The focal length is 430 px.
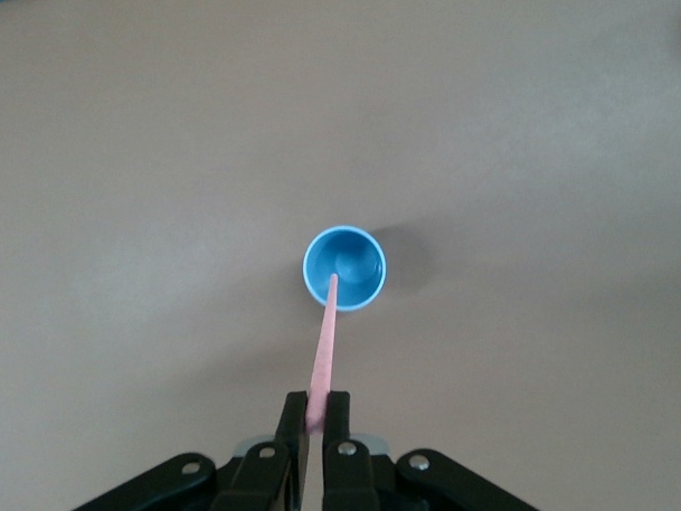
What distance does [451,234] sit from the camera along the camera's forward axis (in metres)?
0.481

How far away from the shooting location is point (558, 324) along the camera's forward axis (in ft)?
1.538

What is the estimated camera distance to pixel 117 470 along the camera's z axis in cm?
55.3

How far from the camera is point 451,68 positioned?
0.473m

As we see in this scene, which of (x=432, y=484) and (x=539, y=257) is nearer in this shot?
(x=432, y=484)

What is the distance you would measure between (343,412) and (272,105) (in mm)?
432

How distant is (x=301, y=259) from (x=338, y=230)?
0.092m

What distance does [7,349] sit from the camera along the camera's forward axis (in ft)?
1.863

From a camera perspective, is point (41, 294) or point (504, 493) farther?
point (41, 294)

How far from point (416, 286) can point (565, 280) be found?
161 millimetres

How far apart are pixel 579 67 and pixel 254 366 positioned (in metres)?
0.493

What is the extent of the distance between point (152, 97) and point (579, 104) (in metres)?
0.488

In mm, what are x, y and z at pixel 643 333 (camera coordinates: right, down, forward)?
(326, 84, 457)

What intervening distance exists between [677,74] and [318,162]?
38.7cm

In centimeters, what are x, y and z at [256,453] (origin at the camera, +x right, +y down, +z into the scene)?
(-2.3, 5.3, 11.6)

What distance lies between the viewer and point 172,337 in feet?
1.747

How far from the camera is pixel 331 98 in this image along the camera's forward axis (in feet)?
1.615

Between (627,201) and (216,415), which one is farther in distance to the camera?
(216,415)

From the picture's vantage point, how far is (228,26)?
505mm

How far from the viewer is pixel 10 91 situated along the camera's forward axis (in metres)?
0.548

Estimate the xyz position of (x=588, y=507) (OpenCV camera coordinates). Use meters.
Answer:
(0.277, 0.281, 0.473)

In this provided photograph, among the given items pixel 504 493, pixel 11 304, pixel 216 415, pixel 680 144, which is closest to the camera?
pixel 504 493

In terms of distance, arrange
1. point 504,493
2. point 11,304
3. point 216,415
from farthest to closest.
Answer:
point 11,304
point 216,415
point 504,493
